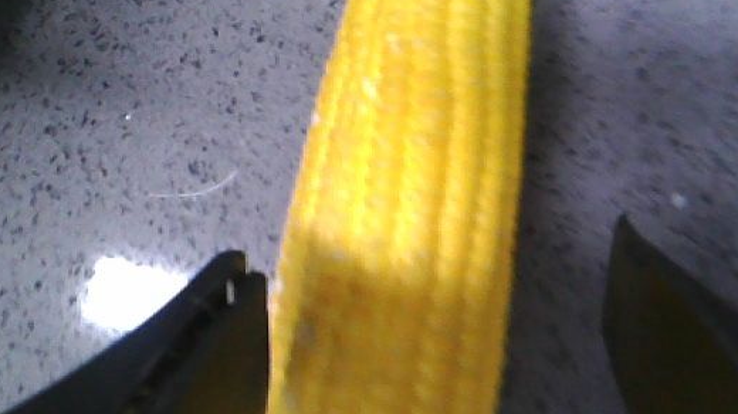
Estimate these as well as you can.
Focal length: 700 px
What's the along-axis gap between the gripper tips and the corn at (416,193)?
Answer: 2.2 cm
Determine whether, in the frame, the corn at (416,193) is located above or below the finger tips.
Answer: above
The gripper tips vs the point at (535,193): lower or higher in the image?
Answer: lower
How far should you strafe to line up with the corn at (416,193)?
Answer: 0.4 cm to the left
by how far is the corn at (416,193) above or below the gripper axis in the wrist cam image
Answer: 0.7 cm up
